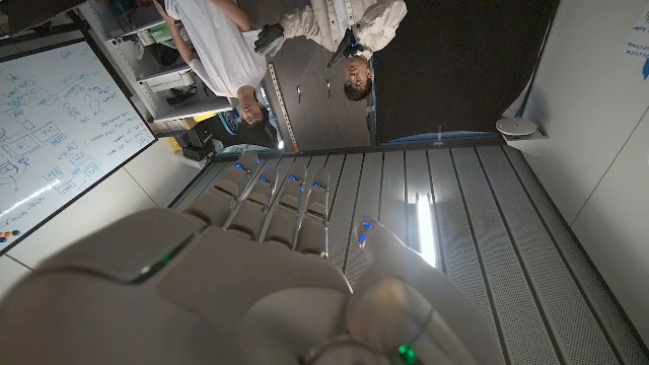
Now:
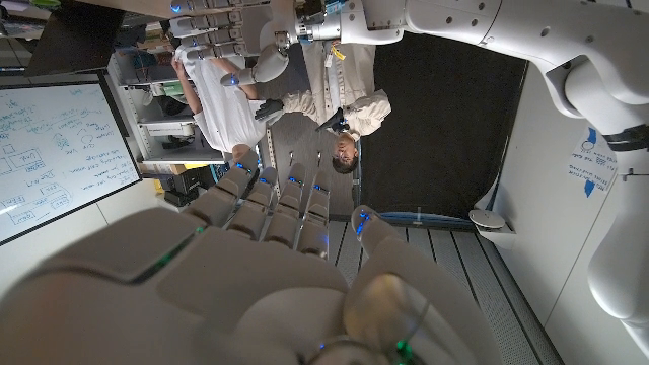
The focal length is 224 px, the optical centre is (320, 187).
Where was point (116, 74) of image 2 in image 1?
[98, 26]
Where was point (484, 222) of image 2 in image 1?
[512, 131]
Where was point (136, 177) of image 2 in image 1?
[151, 138]
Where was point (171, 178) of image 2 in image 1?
[185, 134]
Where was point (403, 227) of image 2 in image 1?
[422, 150]
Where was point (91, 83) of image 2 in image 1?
[78, 42]
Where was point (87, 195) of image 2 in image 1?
[113, 160]
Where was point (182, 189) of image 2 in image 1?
[197, 143]
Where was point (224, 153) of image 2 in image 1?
[230, 99]
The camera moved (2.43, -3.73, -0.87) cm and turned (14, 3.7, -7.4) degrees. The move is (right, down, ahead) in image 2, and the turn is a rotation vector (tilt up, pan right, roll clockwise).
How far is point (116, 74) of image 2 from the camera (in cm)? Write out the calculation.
Same point in image 1: (98, 26)
Lens distortion: small, but non-square pixels can throw off triangulation
Depth by eye ≈ 171.7 cm
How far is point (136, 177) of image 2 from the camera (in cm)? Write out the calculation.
Same point in image 1: (151, 138)
Lens distortion: small
Without the rotation = (151, 138) rotated by (-14, -3.7, 7.4) degrees = (138, 170)
Shift in y = 170 − 177 = -7 px, too small to triangulate
Depth by eye ≈ 184.3 cm
